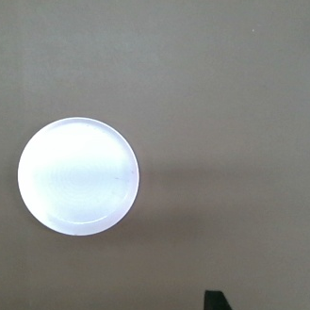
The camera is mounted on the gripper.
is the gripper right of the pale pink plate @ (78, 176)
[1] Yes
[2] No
1

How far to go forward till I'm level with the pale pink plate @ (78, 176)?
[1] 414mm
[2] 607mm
1

